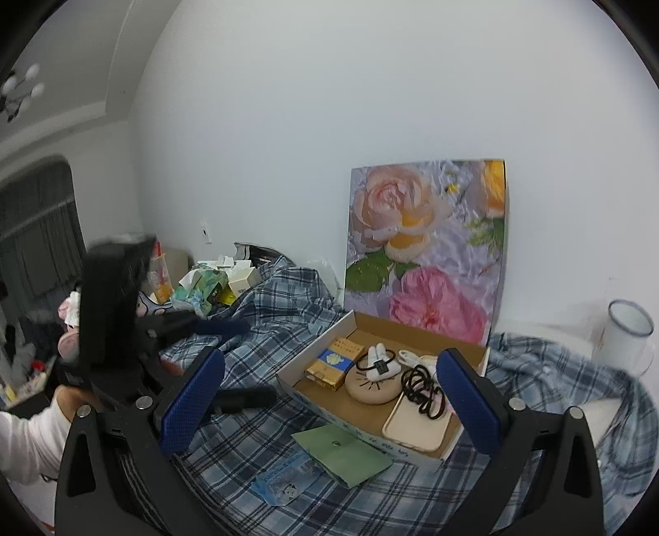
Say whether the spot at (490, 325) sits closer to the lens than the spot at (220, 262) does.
Yep.
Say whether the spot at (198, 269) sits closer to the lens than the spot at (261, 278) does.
Yep.
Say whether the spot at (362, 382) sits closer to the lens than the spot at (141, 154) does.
Yep.
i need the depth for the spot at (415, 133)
Maybe 39.4 cm.
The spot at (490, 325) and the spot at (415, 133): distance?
I'd say 35.5 cm.
